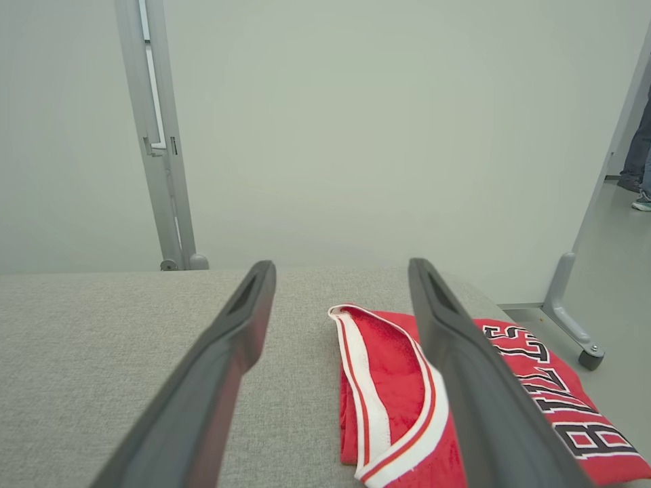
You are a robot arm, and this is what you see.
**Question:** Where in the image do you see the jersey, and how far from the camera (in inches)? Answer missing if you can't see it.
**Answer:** column 385, row 379, 11 in

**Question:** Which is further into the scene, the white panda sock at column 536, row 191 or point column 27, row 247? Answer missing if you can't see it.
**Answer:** missing

